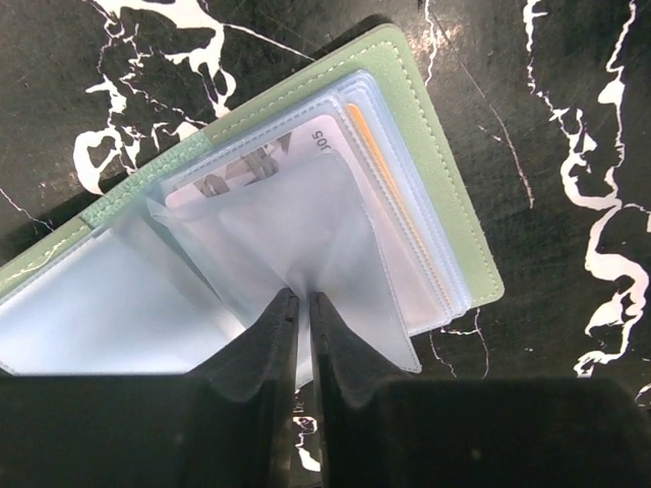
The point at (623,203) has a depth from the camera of 15.2 centimetres.
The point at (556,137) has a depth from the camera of 13.5 centimetres.
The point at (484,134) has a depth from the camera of 13.2 centimetres.
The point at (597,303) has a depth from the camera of 18.0 centimetres.
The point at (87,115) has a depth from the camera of 11.6 centimetres.
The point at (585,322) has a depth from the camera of 18.6 centimetres.
